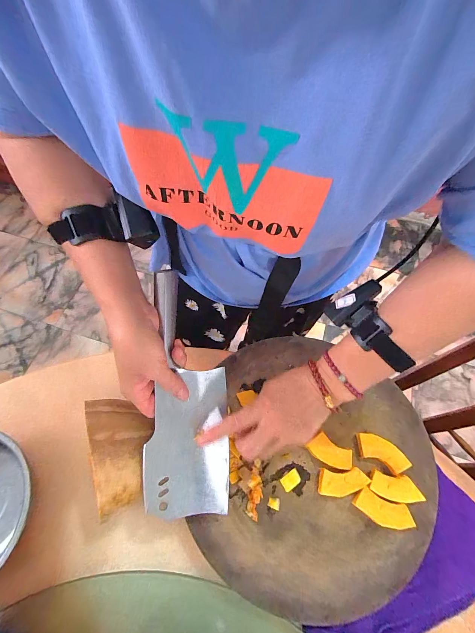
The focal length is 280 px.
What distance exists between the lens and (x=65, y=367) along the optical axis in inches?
19.69

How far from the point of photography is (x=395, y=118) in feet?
0.502

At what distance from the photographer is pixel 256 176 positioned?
0.642ft

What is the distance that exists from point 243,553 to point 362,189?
425mm

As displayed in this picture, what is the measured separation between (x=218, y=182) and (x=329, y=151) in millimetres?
75

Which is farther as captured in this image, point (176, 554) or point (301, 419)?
point (176, 554)

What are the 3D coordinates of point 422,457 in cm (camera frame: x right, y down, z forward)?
(26.5, 20.2, 40.5)

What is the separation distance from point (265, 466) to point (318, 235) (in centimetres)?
32.7

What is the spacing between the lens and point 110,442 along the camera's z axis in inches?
12.80

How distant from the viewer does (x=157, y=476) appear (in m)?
0.329

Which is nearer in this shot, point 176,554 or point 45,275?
point 176,554

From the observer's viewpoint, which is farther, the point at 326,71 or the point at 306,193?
the point at 306,193

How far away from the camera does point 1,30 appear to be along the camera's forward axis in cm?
16.7

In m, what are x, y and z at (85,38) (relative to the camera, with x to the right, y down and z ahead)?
(-0.084, -0.154, 0.156)

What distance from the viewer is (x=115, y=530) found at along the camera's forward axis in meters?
0.398

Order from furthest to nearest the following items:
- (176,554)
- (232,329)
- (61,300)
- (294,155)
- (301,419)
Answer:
(61,300), (232,329), (176,554), (301,419), (294,155)

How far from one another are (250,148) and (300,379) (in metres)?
0.254

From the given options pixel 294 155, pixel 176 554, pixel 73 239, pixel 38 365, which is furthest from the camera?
pixel 38 365

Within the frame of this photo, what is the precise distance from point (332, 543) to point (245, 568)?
0.114 m

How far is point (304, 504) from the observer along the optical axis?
1.252ft

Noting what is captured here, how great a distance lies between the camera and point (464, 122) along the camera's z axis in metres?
0.153

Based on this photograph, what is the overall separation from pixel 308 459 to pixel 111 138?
435 millimetres

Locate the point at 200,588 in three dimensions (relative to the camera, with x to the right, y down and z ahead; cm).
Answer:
(-5.0, 36.2, 37.6)
